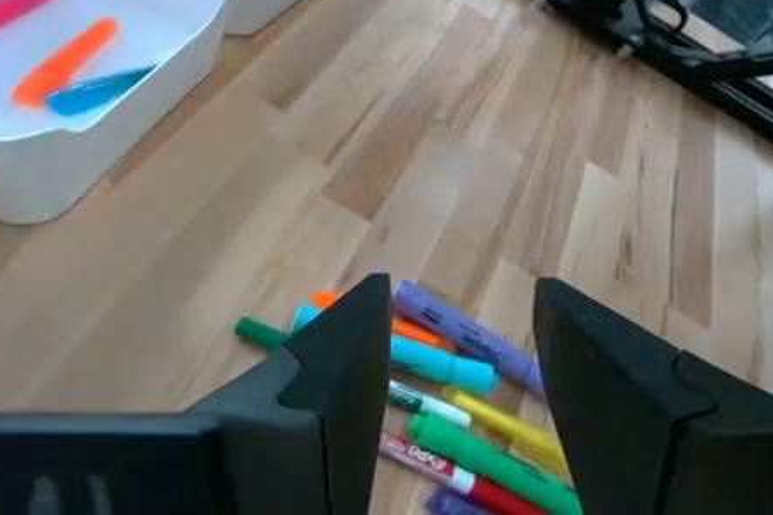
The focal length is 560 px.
1. How far off is the purple marker at 428,310 from the hand's fingertips?
A) 28.6 inches B) 8.8 inches C) 15.8 inches D) 4.9 inches
B
2. Looking at this wrist-camera photo, should the end effector go up or down to be pointed right at the green marker at 443,438?
A) down B) up
A
3. How far laterally do the gripper fingers have to travel to be aligned with the teal marker at 424,360?
Left by 0.4 inches.
4. How far should the end effector advance along its axis to be level with the teal marker at 424,360?
A) 6.6 inches B) 4.6 inches
A
5. how far forward along the gripper's axis is the green marker at 443,438 relative to the finger tips
A) 5.4 inches B) 3.7 inches C) 7.9 inches
A
